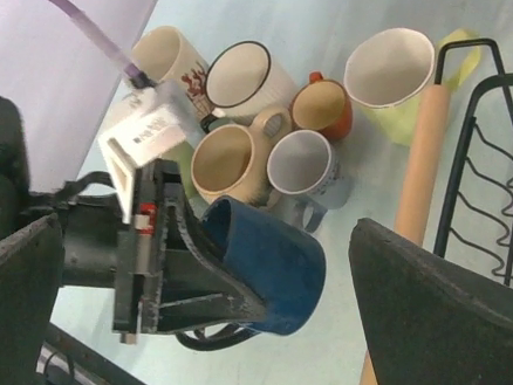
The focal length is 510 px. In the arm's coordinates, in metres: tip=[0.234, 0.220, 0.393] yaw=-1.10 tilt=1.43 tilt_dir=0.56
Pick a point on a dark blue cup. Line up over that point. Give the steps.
Dark blue cup: at (273, 254)
Spot straight below the gripper: (467, 372)
Error right in the image ≈ -0.076 m
Error up in the image ≈ 0.063 m
Image right, in the arm's axes = (cos(yaw), sin(yaw)) = (cos(-1.10), sin(-1.10)) = (0.454, -0.891)
Image up, in the arm's axes = (-sin(yaw), cos(yaw)) = (0.891, 0.454)
Move = error right × image right + error up × image up = -0.076 × (0.454, -0.891) + 0.063 × (0.891, 0.454) = (0.022, 0.096) m
Goal = tip + move = (0.234, 0.220) + (0.022, 0.096) = (0.256, 0.316) m
Distance to move = √(0.022² + 0.096²) = 0.098 m
Lined up before the move (within 0.02 m)? 0.098 ≥ 0.02, so no
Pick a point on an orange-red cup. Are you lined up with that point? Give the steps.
Orange-red cup: at (321, 114)
Spot straight below the gripper: (467, 372)
Error right in the image ≈ -0.079 m
Error up in the image ≈ 0.272 m
Image right, in the arm's axes = (cos(yaw), sin(yaw)) = (cos(-1.10), sin(-1.10)) = (0.454, -0.891)
Image up, in the arm's axes = (-sin(yaw), cos(yaw)) = (0.891, 0.454)
Move = error right × image right + error up × image up = -0.079 × (0.454, -0.891) + 0.272 × (0.891, 0.454) = (0.206, 0.194) m
Goal = tip + move = (0.234, 0.220) + (0.206, 0.194) = (0.440, 0.414) m
Distance to move = √(0.206² + 0.194²) = 0.283 m
Lined up (within 0.02 m)? 0.283 ≥ 0.02, so no
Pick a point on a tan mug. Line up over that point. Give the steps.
Tan mug: at (236, 148)
Spot straight below the gripper: (467, 372)
Error right in the image ≈ -0.174 m
Error up in the image ≈ 0.245 m
Image right, in the arm's axes = (cos(yaw), sin(yaw)) = (cos(-1.10), sin(-1.10)) = (0.454, -0.891)
Image up, in the arm's axes = (-sin(yaw), cos(yaw)) = (0.891, 0.454)
Move = error right × image right + error up × image up = -0.174 × (0.454, -0.891) + 0.245 × (0.891, 0.454) = (0.139, 0.266) m
Goal = tip + move = (0.234, 0.220) + (0.139, 0.266) = (0.373, 0.486) m
Distance to move = √(0.139² + 0.266²) = 0.300 m
Lined up before the move (within 0.02 m)? 0.300 ≥ 0.02, so no
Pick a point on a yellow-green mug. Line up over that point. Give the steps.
Yellow-green mug: at (390, 63)
Spot straight below the gripper: (467, 372)
Error right in the image ≈ 0.010 m, ignoring height (the point only appears left of the landing spot because of the viewpoint)
Error up in the image ≈ 0.272 m
Image right, in the arm's axes = (cos(yaw), sin(yaw)) = (cos(-1.10), sin(-1.10)) = (0.454, -0.891)
Image up, in the arm's axes = (-sin(yaw), cos(yaw)) = (0.891, 0.454)
Move = error right × image right + error up × image up = 0.010 × (0.454, -0.891) + 0.272 × (0.891, 0.454) = (0.247, 0.115) m
Goal = tip + move = (0.234, 0.220) + (0.247, 0.115) = (0.481, 0.335) m
Distance to move = √(0.247² + 0.115²) = 0.272 m
Lined up before the move (within 0.02 m)? 0.272 ≥ 0.02, so no
